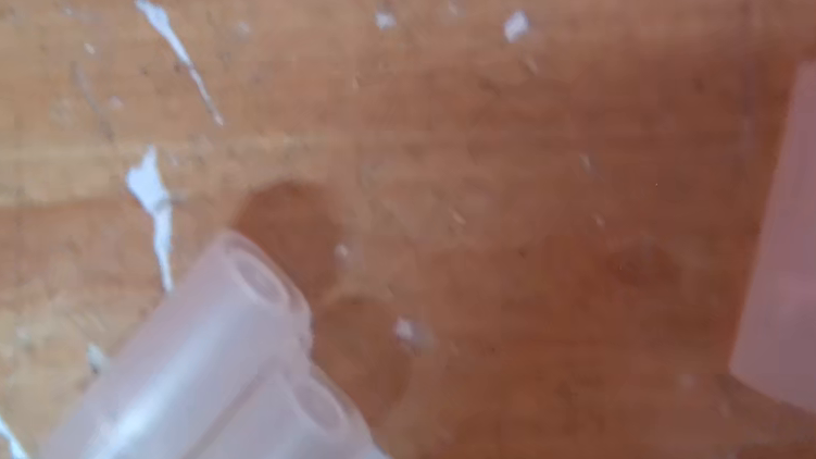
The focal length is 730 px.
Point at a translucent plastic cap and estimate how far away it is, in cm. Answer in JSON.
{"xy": [225, 327], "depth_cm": 9.3}
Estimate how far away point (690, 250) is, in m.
0.09
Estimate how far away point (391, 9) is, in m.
0.10
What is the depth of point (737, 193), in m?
0.09
